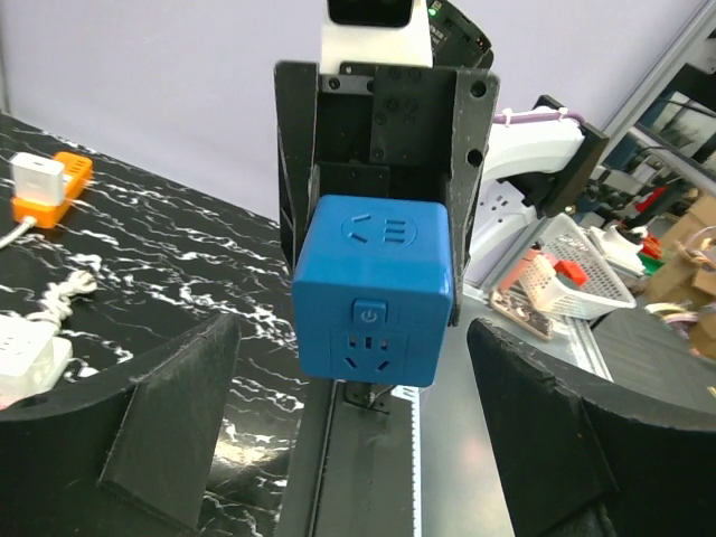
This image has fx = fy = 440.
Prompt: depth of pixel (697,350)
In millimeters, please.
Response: Around 3073 millimeters

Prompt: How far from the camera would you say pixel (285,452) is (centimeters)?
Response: Around 52.4 centimeters

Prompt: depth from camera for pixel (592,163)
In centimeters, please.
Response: Around 51.0 centimeters

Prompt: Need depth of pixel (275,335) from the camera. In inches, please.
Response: Around 25.5 inches

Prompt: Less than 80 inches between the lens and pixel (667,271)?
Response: Nope

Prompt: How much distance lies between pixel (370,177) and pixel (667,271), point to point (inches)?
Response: Around 154.7 inches

